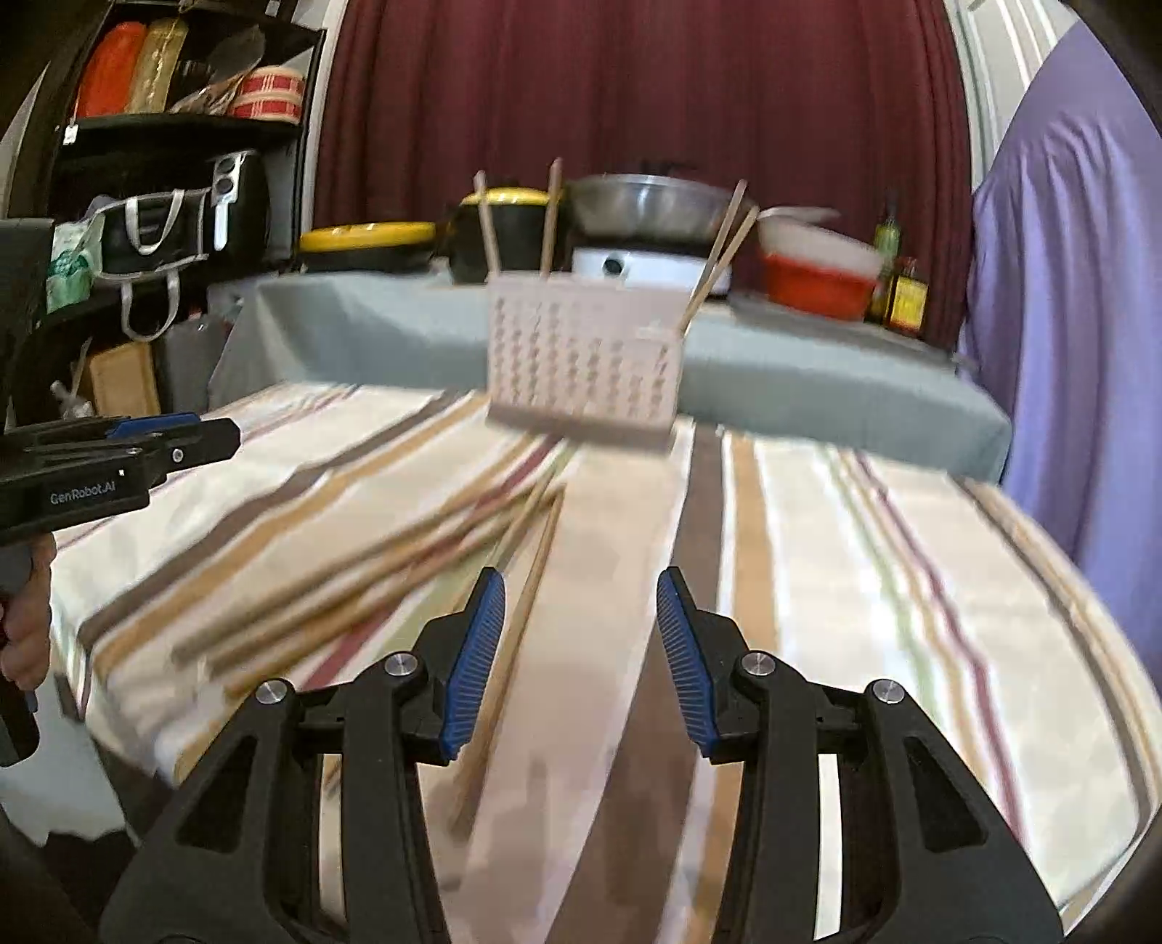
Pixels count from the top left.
Please identify which of the white slotted basket seen at (590, 352) and the chopstick seen at (704, 293) is nearest the camera.
Options: the chopstick | the white slotted basket
-> the chopstick
Across, is the white slotted basket seen at (590, 352) bigger than 62 millimeters?
Options: Yes | No
-> Yes
